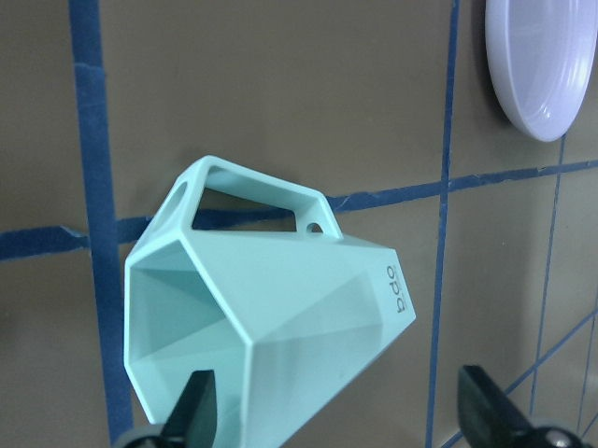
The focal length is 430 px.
[request] To have my jaws aim straight at the plate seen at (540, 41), which way in my camera view: up or down?
[reply] up
[request] By how much should the gripper move forward to bring its tips level with the plate? (in centimetres) A rough figure will do. Number only.
[reply] 25
[request] How should I move, left or right, to get my gripper in line with the plate?
[reply] right
